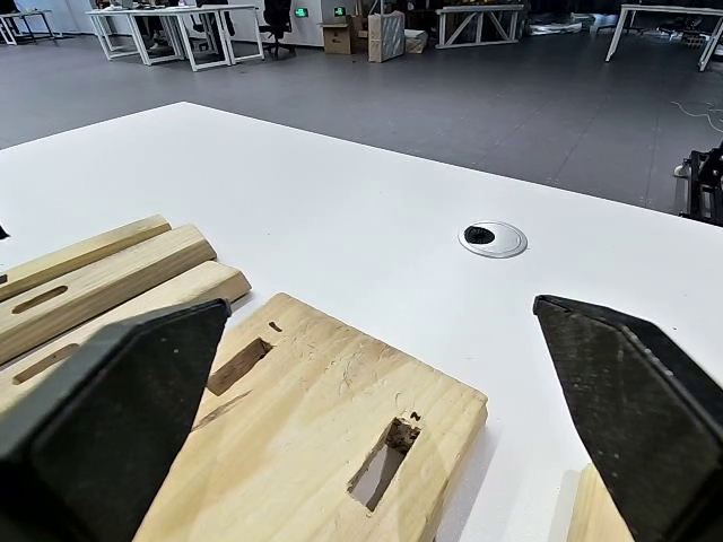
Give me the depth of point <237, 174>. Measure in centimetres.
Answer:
The camera is 42cm from point <237, 174>.
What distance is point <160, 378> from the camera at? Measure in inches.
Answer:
Looks like 3in.
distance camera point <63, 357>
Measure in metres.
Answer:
That's 0.19m.
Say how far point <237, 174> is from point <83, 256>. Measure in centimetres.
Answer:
That's roughly 20cm.
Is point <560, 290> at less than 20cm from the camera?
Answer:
no
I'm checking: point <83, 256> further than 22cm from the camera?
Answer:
yes
